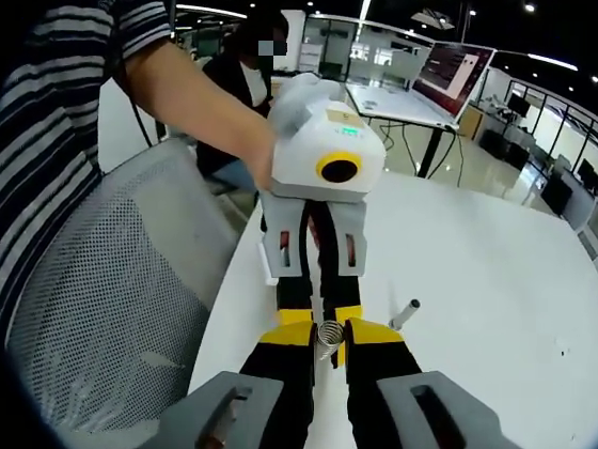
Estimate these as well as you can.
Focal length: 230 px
depth at pixel <294, 269> - 15.1 centimeters
distance from camera to pixel <342, 143> - 12.2 centimeters
camera-nearest of pixel <355, 97> and pixel <496, 343> - pixel <496, 343>
deeper object, pixel <217, 179> vs pixel <162, 303> - pixel <217, 179>
pixel <177, 329> camera depth - 21.1 centimeters
pixel <342, 143>–pixel <496, 343> distance - 33.7 centimeters
